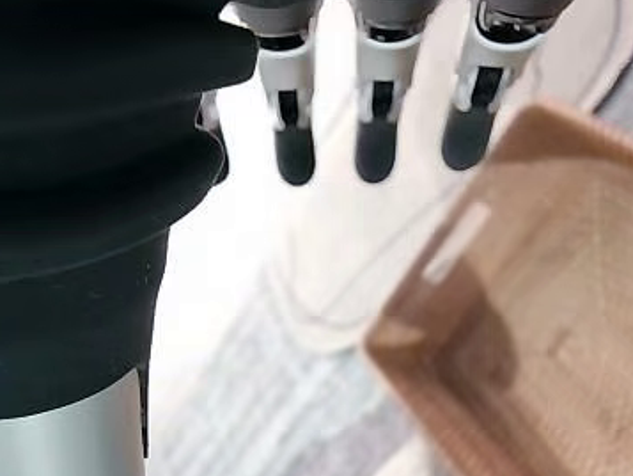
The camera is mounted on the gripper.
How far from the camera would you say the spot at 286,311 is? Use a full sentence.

The camera sees the spot at 286,311 at a depth of 40.1 in.

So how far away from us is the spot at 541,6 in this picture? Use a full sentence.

The distance between the lens and the spot at 541,6 is 4.9 in.

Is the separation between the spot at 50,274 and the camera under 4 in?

yep

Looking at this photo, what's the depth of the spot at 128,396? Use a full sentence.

From where the picture was taken, the spot at 128,396 is about 2.9 in away.

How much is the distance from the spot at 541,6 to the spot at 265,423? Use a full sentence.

A straight line from the spot at 541,6 to the spot at 265,423 would be 37.0 in long.

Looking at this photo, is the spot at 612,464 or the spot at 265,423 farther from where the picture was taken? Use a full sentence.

Of the pair the spot at 612,464 and the spot at 265,423, the one farther out is the spot at 265,423.

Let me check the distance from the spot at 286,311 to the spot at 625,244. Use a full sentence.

The distance separating the spot at 286,311 and the spot at 625,244 is roughly 24.9 in.

